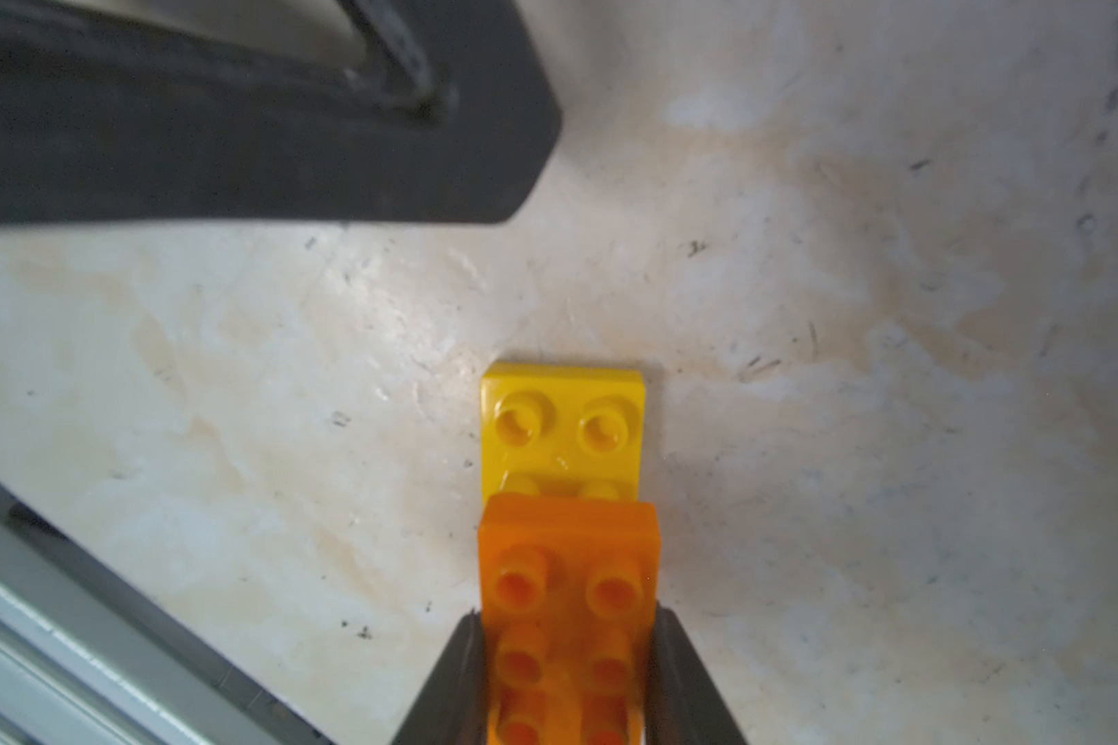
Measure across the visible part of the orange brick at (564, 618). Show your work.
True span ~ 3.1 cm
Edges: (482, 618), (653, 618)
Span in the image = 653 - 482 = 171 px
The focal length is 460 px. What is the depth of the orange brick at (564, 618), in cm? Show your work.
Distance from the camera = focal length * true span / span in the image = 460 * 3.1 / 171 = 8.3 cm
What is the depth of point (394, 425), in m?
0.101
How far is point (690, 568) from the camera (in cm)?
10.5
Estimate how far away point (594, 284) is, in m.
0.090
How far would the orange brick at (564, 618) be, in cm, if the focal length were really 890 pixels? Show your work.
Distance from the camera = focal length * true span / span in the image = 890 * 3.1 / 171 = 16.1 cm
